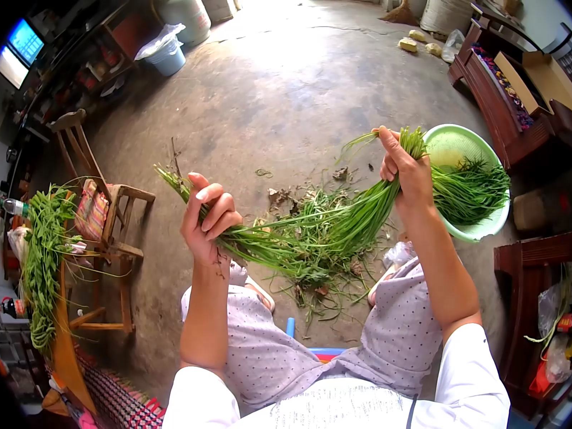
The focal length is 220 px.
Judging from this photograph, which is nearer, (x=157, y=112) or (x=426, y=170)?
(x=426, y=170)

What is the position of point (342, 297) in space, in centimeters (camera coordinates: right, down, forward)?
(21.3, 31.6, 77.7)

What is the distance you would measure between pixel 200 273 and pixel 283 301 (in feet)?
1.896

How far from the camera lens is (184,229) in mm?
255

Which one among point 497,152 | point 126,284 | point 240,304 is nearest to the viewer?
point 240,304

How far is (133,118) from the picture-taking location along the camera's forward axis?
118.7cm

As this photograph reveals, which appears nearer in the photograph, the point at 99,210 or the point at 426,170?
the point at 426,170

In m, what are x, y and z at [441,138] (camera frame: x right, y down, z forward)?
(0.449, -0.223, 0.496)

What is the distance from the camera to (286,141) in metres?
0.951

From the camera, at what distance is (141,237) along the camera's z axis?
38.39 inches

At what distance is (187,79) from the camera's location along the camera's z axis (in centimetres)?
117.4

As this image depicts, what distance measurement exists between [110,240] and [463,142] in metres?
1.343

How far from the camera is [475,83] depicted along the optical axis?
2.194 feet

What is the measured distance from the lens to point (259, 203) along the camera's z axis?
90.4cm

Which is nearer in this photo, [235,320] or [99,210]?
[235,320]

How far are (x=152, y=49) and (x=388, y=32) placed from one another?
1606 millimetres

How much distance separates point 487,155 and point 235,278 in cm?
83.4

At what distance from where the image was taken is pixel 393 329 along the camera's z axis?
37.2cm

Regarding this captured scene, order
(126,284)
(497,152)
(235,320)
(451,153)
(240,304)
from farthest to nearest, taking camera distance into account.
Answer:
(126,284), (497,152), (451,153), (240,304), (235,320)

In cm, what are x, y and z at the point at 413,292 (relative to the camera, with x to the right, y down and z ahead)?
(24.3, 15.2, 35.4)

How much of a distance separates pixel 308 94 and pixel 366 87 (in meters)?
0.311

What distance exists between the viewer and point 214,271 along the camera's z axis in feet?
0.955

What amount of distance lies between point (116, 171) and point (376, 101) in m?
1.588
